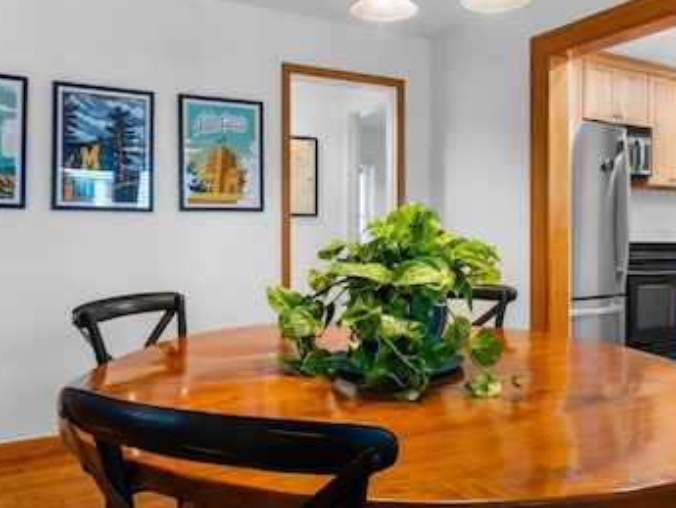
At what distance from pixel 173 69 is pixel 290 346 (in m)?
2.09

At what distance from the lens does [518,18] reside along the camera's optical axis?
11.1 feet

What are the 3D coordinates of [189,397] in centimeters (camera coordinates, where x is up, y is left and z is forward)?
(-28, 29, 123)

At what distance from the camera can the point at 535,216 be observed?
10.8 ft

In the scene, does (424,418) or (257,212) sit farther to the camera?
(257,212)

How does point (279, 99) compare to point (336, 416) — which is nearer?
point (336, 416)

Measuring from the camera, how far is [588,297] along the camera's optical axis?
3.59m

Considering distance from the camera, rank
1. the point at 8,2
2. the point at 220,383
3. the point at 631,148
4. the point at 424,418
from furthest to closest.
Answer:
the point at 631,148 > the point at 8,2 > the point at 220,383 > the point at 424,418

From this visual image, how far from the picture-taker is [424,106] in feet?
13.3

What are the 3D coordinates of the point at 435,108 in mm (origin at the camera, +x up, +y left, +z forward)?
(948, -642, 4038)

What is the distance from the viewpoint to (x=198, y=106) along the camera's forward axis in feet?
11.0

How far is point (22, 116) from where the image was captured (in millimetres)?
2930

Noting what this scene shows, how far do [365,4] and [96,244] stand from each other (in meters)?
1.85

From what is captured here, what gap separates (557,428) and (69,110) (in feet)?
9.13

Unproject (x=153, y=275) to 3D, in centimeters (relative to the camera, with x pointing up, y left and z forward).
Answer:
(-11, 96, 328)

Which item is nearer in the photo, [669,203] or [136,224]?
[136,224]

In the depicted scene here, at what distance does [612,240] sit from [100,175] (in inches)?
115

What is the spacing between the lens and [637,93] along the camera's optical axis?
4182mm

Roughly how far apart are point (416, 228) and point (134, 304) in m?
1.11

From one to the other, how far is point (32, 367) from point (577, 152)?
3.11 meters

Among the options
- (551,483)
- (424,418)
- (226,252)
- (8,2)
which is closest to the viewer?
(551,483)

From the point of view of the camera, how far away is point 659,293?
4106mm

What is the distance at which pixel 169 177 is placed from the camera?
130 inches
